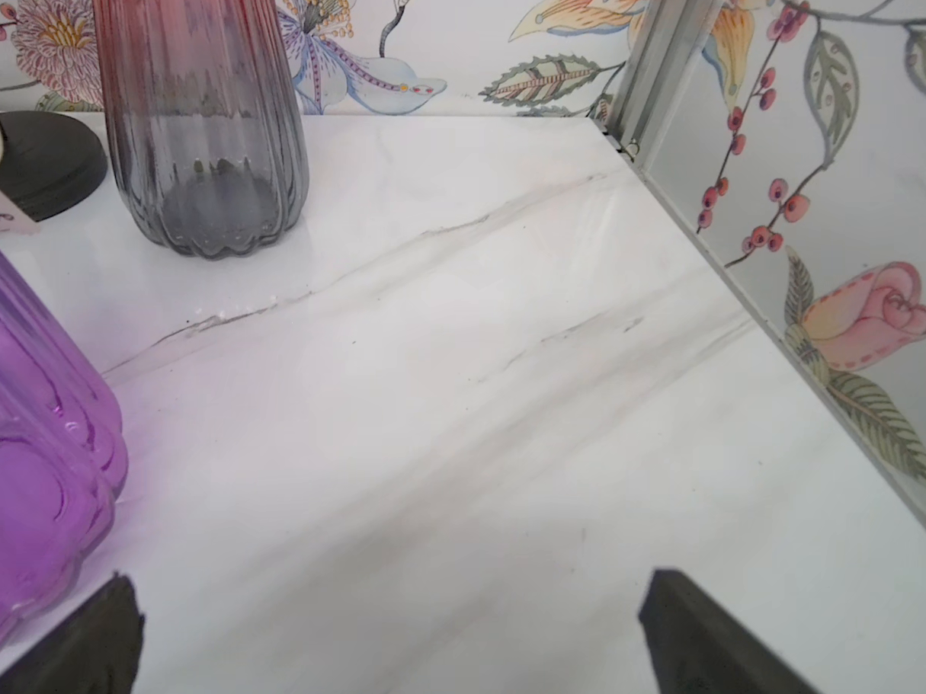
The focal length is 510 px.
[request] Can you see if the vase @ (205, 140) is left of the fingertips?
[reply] yes
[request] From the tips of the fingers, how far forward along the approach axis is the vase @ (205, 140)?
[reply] 18.9 centimetres more.
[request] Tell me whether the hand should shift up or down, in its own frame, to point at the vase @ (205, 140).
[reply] It's up.
